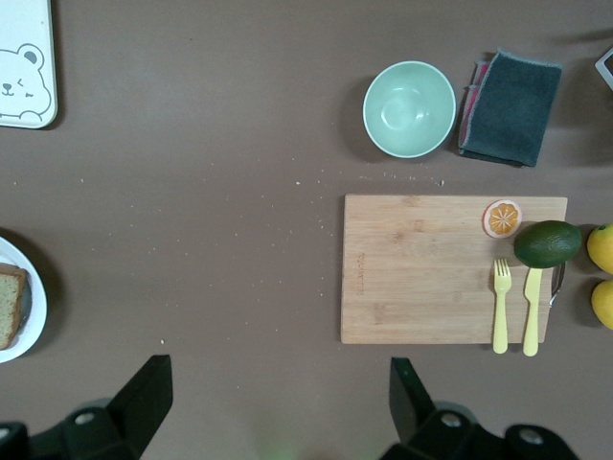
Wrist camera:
Quick sanity check: is the green bowl at (409,101) closer than 60 centimeters to the end effector tips? True or false?
True.
Tell the distance of the fingers tips to the cutting board at (420,254). [centimeters] Leave out the unit.
43.3
